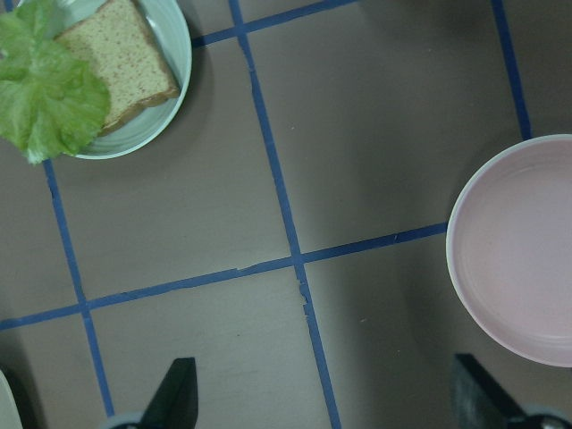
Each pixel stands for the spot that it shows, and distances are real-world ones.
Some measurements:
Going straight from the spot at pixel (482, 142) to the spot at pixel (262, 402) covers 34.3 cm.
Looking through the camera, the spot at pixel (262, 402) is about 43.5 cm away.
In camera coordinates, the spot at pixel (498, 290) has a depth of 39.4 cm.
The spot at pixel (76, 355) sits 45.8 cm from the camera.
